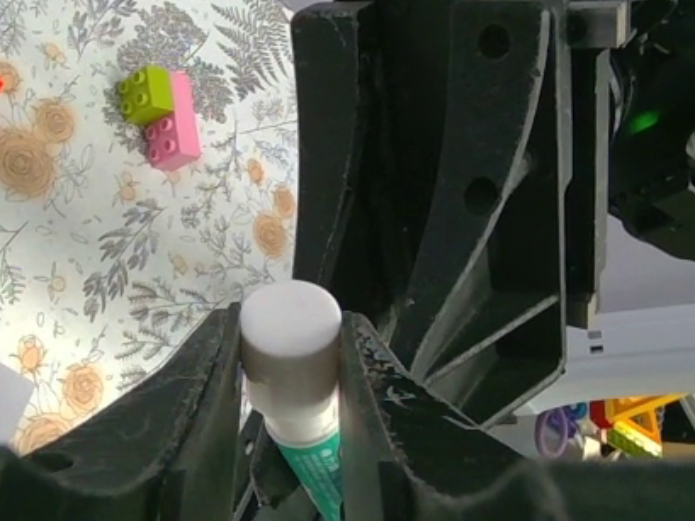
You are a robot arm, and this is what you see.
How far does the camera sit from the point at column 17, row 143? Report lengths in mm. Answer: 431 mm
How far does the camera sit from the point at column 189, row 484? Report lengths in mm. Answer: 78 mm
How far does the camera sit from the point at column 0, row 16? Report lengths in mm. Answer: 446 mm
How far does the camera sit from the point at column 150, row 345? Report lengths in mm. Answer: 475 mm
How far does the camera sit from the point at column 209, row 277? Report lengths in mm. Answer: 533 mm
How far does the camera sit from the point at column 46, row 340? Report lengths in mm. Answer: 416 mm
